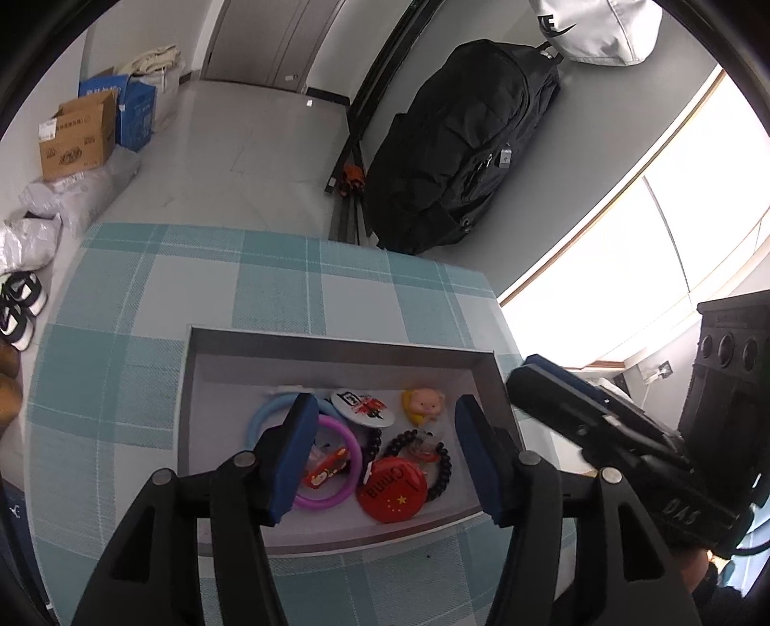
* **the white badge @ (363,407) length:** 4.1 centimetres
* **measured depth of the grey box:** 14.5 centimetres
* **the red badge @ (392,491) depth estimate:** 15.7 centimetres
